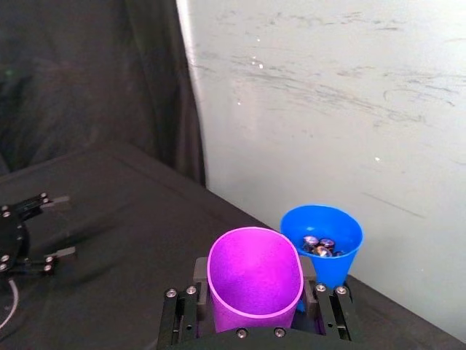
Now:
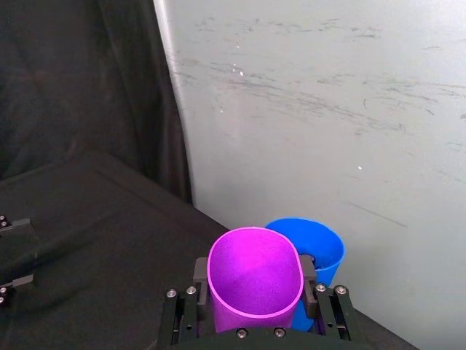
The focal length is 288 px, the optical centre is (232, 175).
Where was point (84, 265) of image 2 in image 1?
[114, 245]
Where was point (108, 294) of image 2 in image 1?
[138, 271]
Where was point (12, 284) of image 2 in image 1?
[57, 254]
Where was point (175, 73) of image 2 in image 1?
[193, 66]
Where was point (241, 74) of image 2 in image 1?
[260, 66]
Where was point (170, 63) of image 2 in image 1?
[188, 56]
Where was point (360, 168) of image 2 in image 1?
[377, 159]
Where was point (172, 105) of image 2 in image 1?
[189, 97]
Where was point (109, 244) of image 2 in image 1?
[136, 226]
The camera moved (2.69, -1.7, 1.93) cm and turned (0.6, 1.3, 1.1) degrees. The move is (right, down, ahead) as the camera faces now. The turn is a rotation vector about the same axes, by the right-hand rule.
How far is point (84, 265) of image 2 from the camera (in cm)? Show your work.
Same point in image 1: (114, 245)
Lens distortion: small
With the camera's turn undone = (114, 245) rotated by (-0.6, -1.3, -1.1) degrees = (107, 251)
Disparity in x = 107 − 84 = 23 px
Pixels from centre = 107 − 232 = -125 px
Depth = (focal length × move right − pixels from centre × move ahead) ÷ disparity = (288 × 2.69 − (-125) × 1.93) ÷ 23 = (774.72 − (-241.25)) ÷ 23 = 1015.97 ÷ 23 = 44.2 cm
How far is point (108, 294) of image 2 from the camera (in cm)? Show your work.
Same point in image 1: (138, 271)
Lens distortion: small
With the camera's turn undone = (138, 271) rotated by (-0.6, -1.3, -1.1) degrees = (132, 277)
Disparity in x = 132 − 108 = 24 px
Pixels from centre = 132 − 232 = -100 px
Depth = (focal length × move right − pixels from centre × move ahead) ÷ disparity = (288 × 2.69 − (-100) × 1.93) ÷ 24 = (774.72 − (-193)) ÷ 24 = 967.72 ÷ 24 = 40.3 cm
